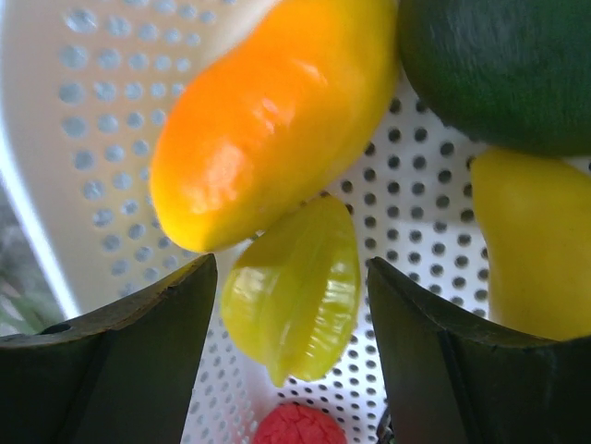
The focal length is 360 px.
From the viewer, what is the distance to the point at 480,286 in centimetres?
17.3

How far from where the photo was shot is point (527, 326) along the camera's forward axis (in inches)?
4.43

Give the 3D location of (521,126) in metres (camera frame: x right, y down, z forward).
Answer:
(0.057, -0.024, 0.094)

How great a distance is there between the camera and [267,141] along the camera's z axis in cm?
11.4

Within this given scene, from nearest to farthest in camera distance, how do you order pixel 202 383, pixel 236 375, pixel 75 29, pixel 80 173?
pixel 75 29, pixel 80 173, pixel 202 383, pixel 236 375

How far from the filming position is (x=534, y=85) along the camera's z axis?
0.09 meters

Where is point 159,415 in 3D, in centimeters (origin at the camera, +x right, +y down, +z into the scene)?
(-3.7, 5.1, 9.3)

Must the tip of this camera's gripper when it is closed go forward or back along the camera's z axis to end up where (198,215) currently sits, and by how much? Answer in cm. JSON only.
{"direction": "back", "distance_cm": 2.5}

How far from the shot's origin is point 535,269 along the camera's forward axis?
111mm

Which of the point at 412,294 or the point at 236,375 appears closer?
the point at 412,294

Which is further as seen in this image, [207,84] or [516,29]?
[207,84]

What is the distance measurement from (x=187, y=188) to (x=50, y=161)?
44 mm

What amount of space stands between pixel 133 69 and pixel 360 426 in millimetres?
249

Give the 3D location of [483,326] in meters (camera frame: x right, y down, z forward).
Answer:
(0.039, 0.023, 0.078)

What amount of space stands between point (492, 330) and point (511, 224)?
5.7cm

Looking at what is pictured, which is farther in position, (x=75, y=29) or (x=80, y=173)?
(x=80, y=173)

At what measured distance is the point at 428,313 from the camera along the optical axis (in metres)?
0.09

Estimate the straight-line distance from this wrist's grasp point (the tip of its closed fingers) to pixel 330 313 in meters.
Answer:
0.03

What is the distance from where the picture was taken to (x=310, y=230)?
0.14 metres

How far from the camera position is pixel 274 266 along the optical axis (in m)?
0.14

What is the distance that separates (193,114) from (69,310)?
3.44 inches

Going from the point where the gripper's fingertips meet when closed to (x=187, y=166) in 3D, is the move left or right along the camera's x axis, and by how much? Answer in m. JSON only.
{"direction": "left", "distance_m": 0.033}

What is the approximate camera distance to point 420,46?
98mm

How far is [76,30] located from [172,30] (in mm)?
36

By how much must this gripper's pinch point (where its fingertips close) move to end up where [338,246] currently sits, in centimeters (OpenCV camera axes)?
(2.0, -0.8, 0.0)

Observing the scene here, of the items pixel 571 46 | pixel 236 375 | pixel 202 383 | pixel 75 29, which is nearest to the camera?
pixel 571 46
